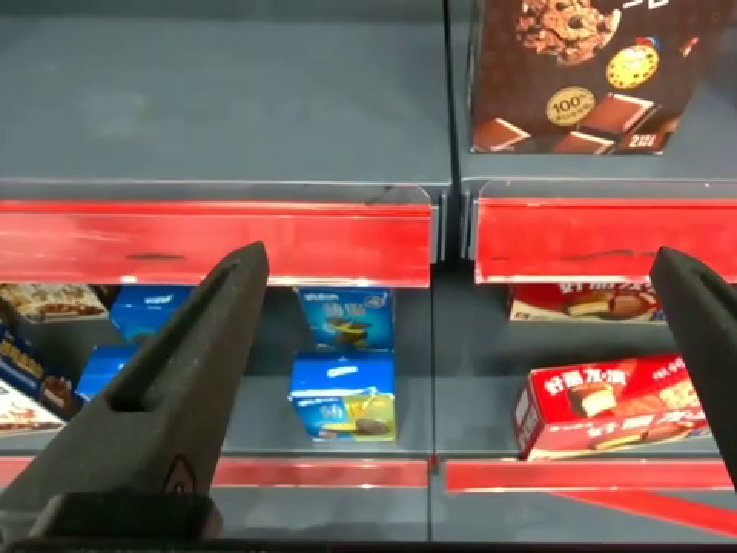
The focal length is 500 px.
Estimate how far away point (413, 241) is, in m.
0.244
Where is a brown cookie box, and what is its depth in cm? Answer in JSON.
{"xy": [599, 69], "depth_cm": 20.3}
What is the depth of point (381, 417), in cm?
50.6
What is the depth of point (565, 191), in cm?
23.1
